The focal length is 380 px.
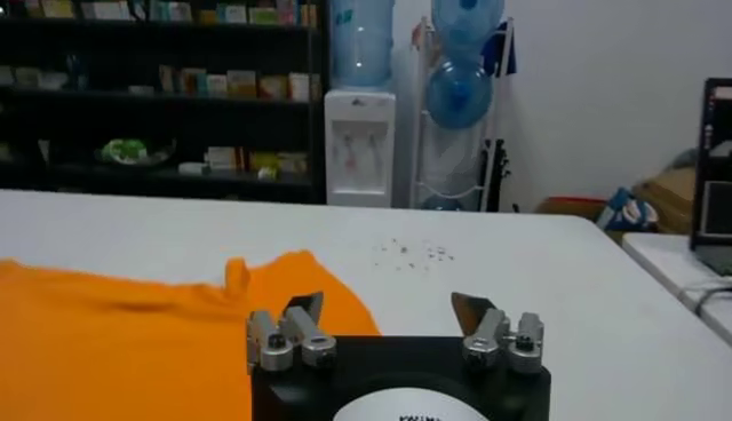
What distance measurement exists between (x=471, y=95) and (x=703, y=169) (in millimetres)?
965

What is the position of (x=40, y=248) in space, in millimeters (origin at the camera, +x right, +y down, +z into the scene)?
(-479, 53, 540)

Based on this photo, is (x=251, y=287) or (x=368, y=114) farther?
(x=368, y=114)

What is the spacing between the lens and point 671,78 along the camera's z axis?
5.773 feet

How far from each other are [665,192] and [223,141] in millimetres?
2216

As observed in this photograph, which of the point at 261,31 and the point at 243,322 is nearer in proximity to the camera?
the point at 243,322

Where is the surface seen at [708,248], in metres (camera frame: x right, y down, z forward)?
(0.490, 0.053, 0.538)

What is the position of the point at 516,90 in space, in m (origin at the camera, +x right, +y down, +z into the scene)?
(0.720, -0.596, 1.838)

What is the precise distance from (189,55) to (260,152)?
1.968ft

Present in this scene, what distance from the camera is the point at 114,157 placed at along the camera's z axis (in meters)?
1.836

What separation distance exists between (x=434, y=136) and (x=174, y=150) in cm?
139.9

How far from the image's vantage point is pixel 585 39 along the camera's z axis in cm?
172.7

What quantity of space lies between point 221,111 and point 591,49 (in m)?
1.856

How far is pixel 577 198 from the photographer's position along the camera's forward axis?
2.013m

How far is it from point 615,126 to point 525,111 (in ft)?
1.509

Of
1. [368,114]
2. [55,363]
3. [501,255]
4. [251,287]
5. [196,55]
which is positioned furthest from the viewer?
[196,55]

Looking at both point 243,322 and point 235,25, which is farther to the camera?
point 235,25

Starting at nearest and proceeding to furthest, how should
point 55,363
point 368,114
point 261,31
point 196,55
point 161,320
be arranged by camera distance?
point 55,363 < point 161,320 < point 368,114 < point 261,31 < point 196,55

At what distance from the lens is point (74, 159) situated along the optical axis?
6.488 feet

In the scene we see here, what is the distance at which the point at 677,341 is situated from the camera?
389 millimetres

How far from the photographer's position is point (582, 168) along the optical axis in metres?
1.958

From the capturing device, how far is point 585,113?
72.95 inches

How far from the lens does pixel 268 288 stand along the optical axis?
45.8 centimetres
